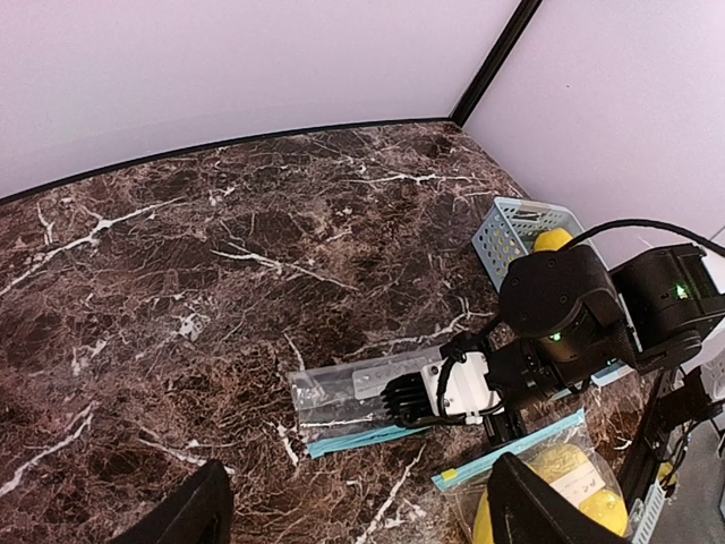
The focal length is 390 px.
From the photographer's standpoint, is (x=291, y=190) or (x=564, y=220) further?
(x=564, y=220)

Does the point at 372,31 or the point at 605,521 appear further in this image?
the point at 372,31

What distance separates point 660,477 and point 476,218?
552 millimetres

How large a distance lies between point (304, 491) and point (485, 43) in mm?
866

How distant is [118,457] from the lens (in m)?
0.253

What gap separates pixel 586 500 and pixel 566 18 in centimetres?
85.1

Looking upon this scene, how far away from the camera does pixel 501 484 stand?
0.086m

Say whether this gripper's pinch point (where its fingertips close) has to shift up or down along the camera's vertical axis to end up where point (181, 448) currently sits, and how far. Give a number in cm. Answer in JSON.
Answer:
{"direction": "down", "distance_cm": 9.1}

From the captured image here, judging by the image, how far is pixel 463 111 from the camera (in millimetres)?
862

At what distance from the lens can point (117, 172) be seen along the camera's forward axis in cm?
41.6

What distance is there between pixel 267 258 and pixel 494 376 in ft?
0.873

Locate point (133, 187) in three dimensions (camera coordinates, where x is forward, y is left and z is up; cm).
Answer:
(41.3, 26.7, 10.4)

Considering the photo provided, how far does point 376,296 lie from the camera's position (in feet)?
1.474

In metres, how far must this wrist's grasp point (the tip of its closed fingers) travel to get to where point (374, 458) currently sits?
0.270

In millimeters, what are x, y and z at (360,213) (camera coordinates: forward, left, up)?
(523, -11, 81)

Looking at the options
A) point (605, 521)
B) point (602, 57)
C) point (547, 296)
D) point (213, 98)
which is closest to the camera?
point (547, 296)

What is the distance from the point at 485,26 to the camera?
0.662m

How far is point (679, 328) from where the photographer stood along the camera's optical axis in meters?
0.191

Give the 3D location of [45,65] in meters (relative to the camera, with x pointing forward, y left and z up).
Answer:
(0.279, 0.325, 0.220)

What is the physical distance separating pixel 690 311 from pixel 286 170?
0.491m

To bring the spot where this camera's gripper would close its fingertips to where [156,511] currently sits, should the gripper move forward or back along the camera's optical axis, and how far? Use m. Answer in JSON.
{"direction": "back", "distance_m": 0.029}

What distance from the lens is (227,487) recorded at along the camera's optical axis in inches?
3.62

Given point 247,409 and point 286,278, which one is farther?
point 286,278

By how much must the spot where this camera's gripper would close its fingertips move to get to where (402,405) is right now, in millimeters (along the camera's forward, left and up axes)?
(156, -31, -34)

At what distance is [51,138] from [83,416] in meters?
0.322

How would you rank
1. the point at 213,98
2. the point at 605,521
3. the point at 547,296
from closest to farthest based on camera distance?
1. the point at 547,296
2. the point at 605,521
3. the point at 213,98

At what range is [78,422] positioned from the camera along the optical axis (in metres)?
0.254
